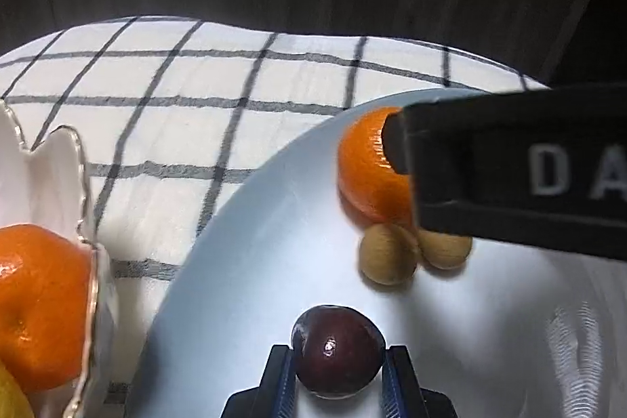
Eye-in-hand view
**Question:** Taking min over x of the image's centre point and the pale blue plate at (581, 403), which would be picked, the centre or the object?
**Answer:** the centre

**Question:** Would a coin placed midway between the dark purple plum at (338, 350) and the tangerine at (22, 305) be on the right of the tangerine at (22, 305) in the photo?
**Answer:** yes

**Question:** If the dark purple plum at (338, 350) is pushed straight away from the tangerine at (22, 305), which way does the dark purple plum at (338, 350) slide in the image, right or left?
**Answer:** right

